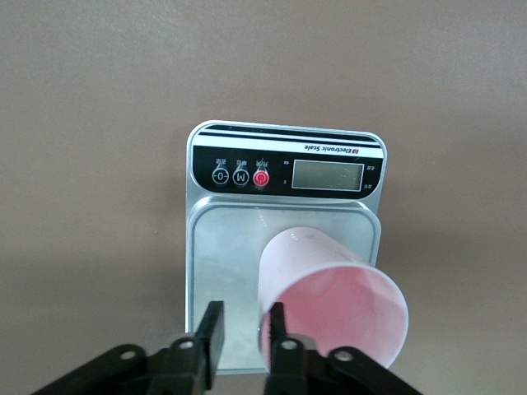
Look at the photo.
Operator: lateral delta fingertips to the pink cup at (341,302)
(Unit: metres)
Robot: 0.063m right
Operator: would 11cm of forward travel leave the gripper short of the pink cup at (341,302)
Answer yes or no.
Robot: no
